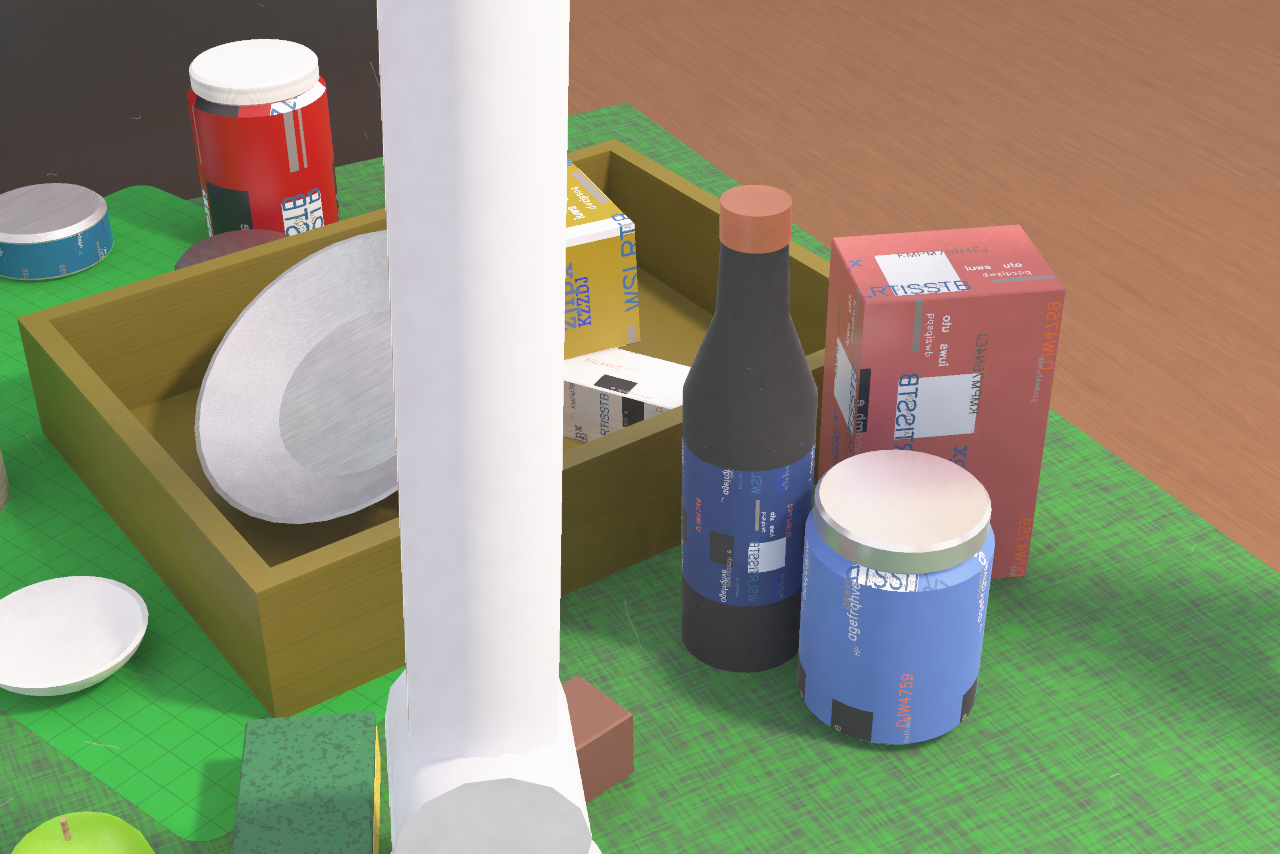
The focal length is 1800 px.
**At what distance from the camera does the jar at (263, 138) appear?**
around 45.2 inches

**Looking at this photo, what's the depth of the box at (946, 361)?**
around 32.6 inches

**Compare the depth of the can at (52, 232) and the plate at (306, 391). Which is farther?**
the can

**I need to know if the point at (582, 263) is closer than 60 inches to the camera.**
yep

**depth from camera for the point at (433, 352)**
around 21.1 inches

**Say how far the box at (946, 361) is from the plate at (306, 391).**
around 13.9 inches

